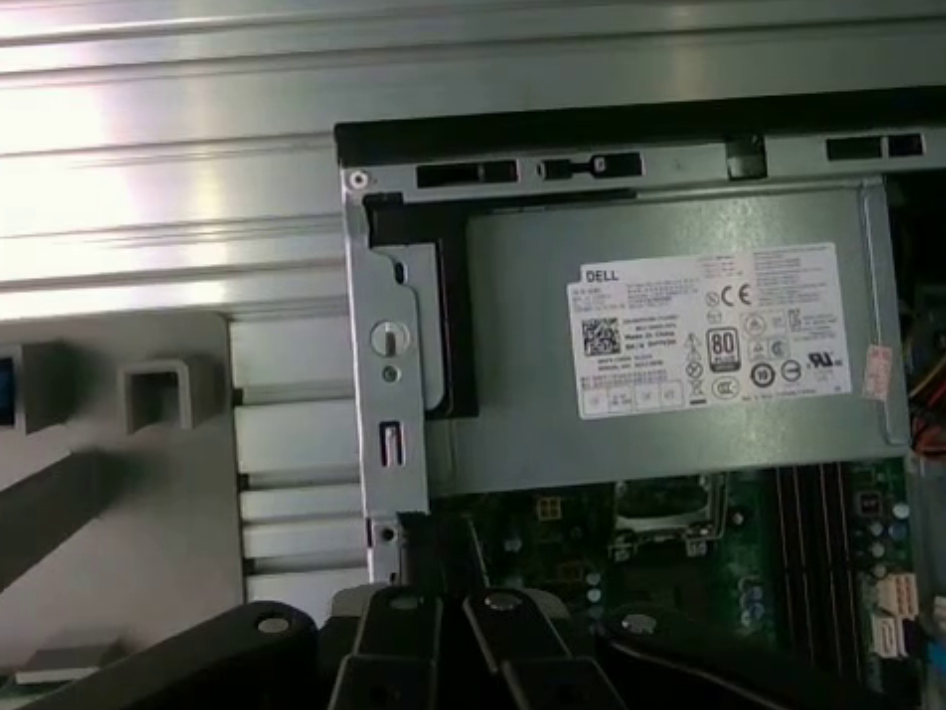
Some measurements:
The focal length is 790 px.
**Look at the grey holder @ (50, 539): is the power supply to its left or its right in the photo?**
right

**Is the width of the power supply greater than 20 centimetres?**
No

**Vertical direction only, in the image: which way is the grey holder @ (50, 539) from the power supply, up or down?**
down

